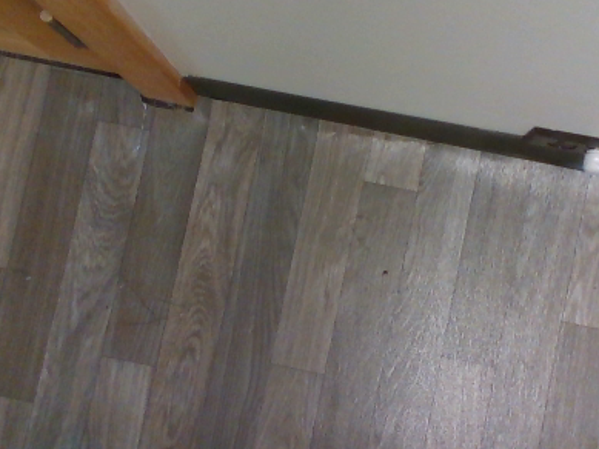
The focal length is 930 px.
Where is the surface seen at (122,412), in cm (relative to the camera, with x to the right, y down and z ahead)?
(-21.4, 22.8, 115.0)

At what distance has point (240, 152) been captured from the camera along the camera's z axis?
1152 millimetres

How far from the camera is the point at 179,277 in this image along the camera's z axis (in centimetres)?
115.1

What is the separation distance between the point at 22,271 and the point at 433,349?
51.0 centimetres

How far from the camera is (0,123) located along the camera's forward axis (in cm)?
117.4

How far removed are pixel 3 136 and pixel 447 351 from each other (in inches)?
23.81

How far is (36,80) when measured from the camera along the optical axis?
1174 millimetres

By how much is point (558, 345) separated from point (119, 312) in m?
0.532

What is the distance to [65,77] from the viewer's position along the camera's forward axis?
3.842ft

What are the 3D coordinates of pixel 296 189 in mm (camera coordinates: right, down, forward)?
(-4, -43, 1144)

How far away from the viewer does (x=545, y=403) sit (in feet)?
3.651

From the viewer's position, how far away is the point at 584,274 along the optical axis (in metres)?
1.115

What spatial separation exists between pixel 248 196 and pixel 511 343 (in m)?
0.366

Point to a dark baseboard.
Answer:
(351, 119)

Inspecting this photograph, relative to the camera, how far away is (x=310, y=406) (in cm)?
113.2
